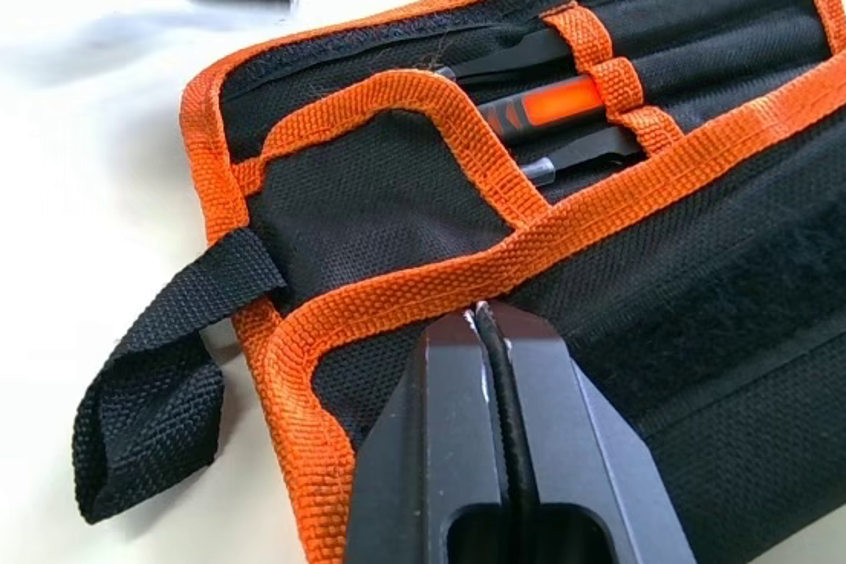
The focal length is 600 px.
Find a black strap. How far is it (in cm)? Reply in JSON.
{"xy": [146, 431], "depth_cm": 9.8}
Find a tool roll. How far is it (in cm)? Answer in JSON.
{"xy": [716, 265], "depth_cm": 10.2}
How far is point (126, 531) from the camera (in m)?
0.101
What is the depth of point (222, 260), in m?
0.113
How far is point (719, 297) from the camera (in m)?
0.099
